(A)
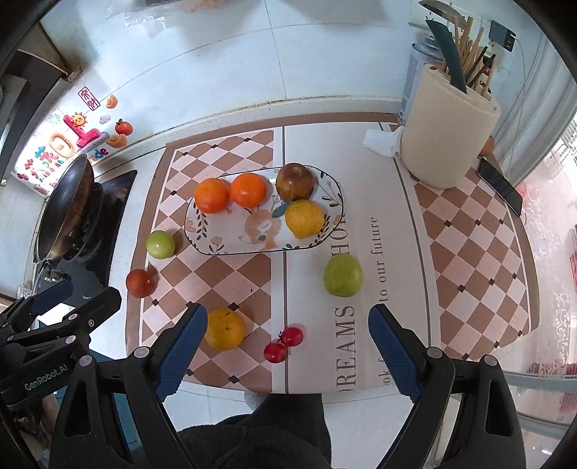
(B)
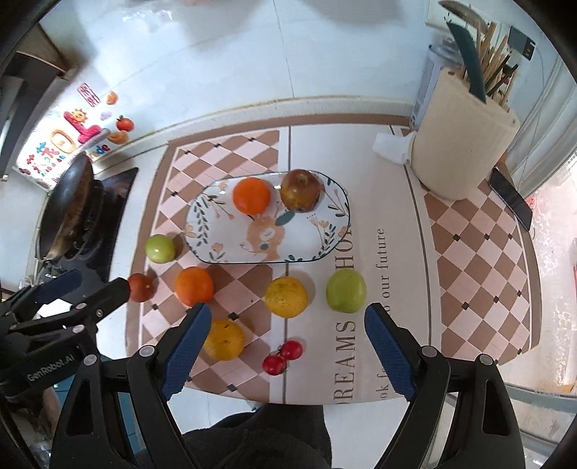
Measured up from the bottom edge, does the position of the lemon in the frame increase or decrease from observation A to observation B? decrease
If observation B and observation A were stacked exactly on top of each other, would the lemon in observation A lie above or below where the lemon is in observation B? above
